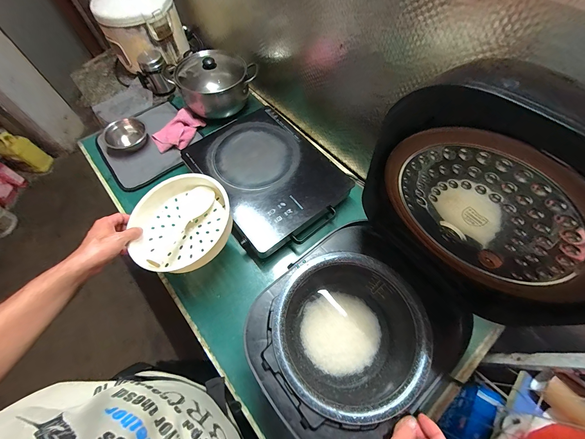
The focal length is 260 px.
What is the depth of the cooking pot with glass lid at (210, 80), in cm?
84.8
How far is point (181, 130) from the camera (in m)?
0.79
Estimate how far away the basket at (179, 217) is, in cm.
53.5
